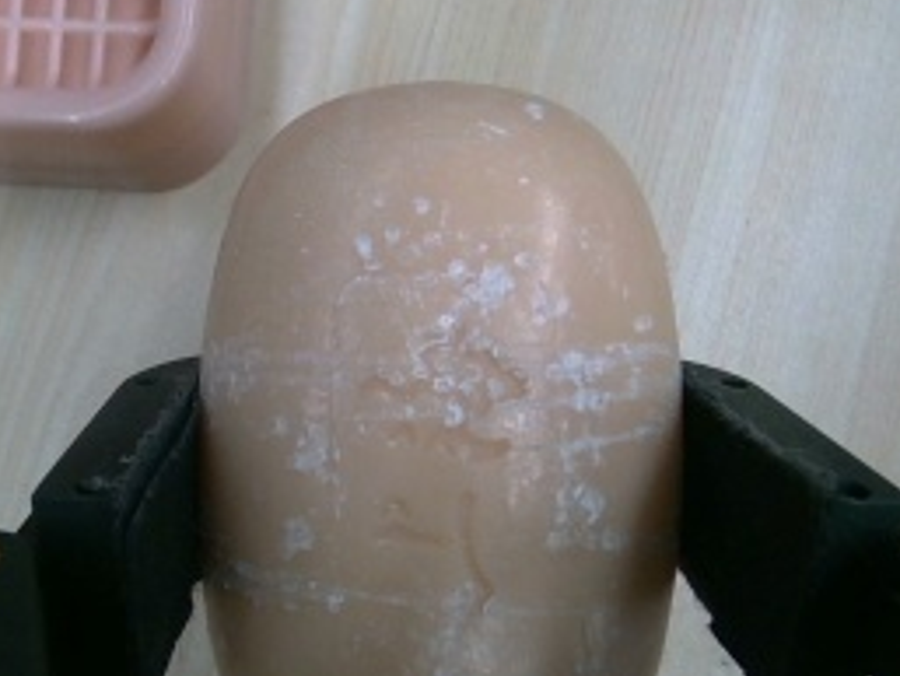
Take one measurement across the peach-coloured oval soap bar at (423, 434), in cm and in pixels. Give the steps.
Actual span: about 5.1 cm
Edges: (204, 434), (677, 434)
Span in the image = 677 - 204 = 473 px
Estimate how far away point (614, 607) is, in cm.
7.8
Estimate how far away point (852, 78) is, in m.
0.16
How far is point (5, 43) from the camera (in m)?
0.15
